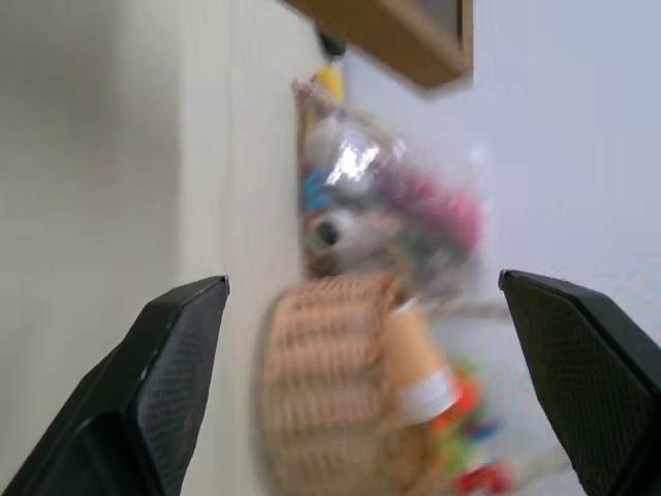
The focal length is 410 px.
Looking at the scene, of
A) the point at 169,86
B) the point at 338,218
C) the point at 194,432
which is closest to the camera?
the point at 194,432

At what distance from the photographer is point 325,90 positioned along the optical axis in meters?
0.48

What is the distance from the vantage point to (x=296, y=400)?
276mm

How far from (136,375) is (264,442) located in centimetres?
24.6

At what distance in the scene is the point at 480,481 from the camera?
27.4 centimetres

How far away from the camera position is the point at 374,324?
289mm

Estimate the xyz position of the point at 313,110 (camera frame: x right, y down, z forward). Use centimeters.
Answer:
(-1.3, -15.7, 46.2)

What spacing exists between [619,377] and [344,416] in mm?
227

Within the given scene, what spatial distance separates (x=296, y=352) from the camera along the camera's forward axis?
0.957ft

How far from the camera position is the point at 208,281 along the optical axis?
98 millimetres

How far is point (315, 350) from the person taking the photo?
28.9 cm

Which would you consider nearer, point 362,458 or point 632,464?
point 632,464

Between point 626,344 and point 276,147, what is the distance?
37.9 centimetres

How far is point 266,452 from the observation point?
11.03 inches

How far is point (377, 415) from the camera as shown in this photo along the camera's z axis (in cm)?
26.3

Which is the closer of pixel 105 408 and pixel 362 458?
pixel 105 408

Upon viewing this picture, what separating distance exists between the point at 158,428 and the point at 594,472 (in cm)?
7.3

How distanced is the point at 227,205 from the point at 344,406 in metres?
0.16

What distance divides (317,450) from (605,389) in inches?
9.36

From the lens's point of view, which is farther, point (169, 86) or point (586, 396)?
point (169, 86)

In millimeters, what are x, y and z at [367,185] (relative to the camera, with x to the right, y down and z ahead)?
(48, -71, 463)

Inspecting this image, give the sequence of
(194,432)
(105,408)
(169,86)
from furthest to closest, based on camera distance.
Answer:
(169,86)
(194,432)
(105,408)

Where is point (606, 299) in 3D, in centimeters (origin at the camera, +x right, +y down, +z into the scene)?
(5.3, 1.0, 7.5)
